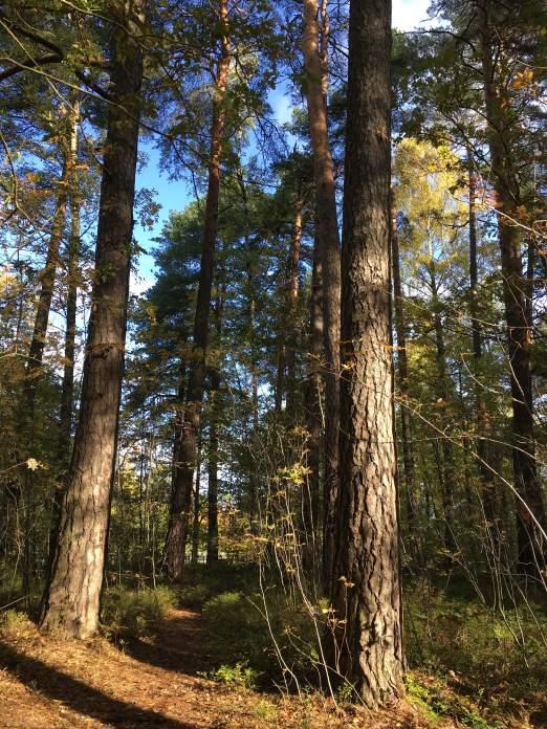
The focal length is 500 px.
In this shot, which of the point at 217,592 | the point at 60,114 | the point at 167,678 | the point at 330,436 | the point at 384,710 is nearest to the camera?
the point at 384,710

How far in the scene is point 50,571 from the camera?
16.6 feet

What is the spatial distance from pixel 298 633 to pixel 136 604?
10.3 feet

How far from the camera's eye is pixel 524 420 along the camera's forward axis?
307 inches

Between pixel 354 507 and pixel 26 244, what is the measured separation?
318 cm

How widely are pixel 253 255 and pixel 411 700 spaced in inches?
468

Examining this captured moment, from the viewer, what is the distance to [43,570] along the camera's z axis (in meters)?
8.45

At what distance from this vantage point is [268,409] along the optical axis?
492 inches

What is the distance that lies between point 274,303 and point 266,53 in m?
9.74

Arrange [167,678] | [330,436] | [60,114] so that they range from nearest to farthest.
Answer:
1. [167,678]
2. [60,114]
3. [330,436]

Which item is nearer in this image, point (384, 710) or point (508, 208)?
point (384, 710)

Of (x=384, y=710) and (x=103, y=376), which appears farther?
(x=103, y=376)

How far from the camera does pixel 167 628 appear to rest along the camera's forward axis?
21.4ft

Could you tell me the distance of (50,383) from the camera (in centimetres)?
1277

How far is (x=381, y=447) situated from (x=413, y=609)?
8.82 ft

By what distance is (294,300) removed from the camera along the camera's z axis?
543 inches

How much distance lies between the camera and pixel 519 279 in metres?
4.88

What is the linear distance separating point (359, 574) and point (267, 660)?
165 centimetres

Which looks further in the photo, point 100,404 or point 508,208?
point 100,404

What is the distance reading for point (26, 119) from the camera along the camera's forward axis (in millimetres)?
9602

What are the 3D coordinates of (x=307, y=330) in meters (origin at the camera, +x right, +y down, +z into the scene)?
(0.95, -0.95, 13.99)

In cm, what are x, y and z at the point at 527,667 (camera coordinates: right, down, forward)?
(196, 234, 387)

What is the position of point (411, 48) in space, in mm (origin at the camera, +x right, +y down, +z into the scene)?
(3053, -7001, 11141)
